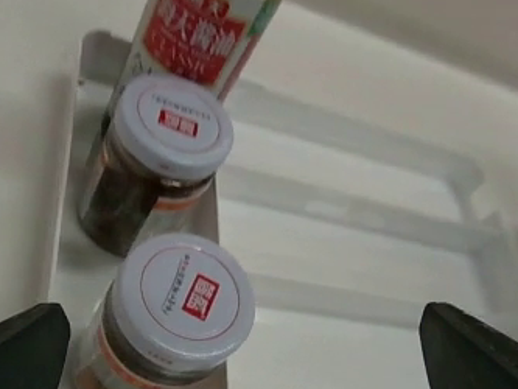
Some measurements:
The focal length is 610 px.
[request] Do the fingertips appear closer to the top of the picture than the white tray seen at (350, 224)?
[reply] no
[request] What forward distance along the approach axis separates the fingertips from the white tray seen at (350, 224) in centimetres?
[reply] 22.9 cm
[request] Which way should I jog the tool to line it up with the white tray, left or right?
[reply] right
